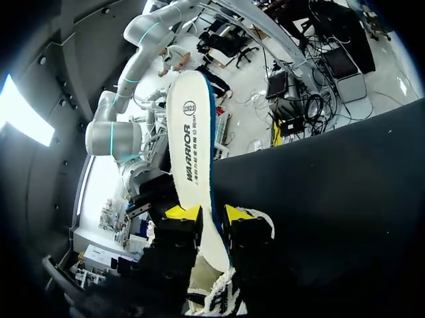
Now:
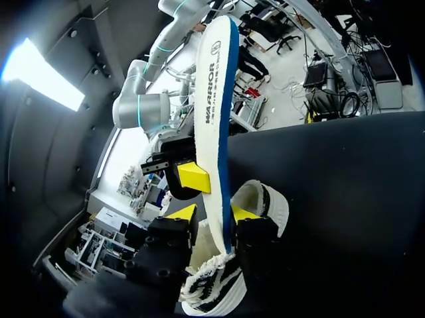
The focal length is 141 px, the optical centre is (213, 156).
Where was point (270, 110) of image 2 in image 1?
[236, 124]
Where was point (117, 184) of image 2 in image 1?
[97, 219]
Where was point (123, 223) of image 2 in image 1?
[112, 259]
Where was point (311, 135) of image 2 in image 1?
[284, 155]
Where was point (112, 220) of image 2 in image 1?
[101, 257]
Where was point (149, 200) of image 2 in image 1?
[132, 232]
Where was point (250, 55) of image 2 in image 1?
[210, 74]
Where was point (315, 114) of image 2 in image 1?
[281, 122]
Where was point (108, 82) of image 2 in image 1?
[75, 113]
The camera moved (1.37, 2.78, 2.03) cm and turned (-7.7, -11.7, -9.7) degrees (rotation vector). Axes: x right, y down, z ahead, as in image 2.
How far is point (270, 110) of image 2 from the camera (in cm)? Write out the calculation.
In image 1: (236, 124)
Lens distortion: too large to triangulate
Estimated depth ≈ 168.2 cm
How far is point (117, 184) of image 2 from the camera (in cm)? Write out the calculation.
In image 1: (97, 219)
Lens distortion: too large to triangulate
Estimated depth ≈ 404.8 cm
